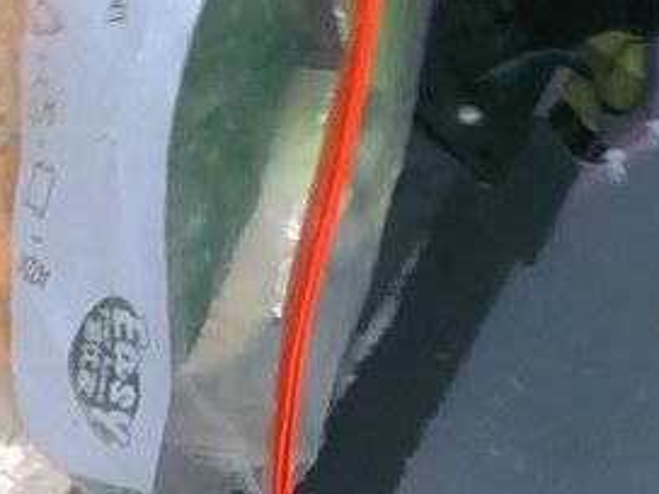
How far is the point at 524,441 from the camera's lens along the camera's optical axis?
49.9 cm

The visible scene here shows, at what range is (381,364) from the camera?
45.4 centimetres

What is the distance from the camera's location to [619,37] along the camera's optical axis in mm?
529

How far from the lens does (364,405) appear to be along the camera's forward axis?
0.447 meters

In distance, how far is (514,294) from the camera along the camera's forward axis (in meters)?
0.503

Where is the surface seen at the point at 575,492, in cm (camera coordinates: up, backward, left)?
(-12.4, -51.5, -12.3)

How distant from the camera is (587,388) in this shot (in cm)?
52.6

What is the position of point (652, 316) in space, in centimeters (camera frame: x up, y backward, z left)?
(-3.8, -56.0, -17.4)

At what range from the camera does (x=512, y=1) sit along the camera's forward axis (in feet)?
1.631

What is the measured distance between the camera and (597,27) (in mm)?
475

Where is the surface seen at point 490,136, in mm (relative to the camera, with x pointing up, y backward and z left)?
(51, -497, -76)

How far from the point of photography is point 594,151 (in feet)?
1.774
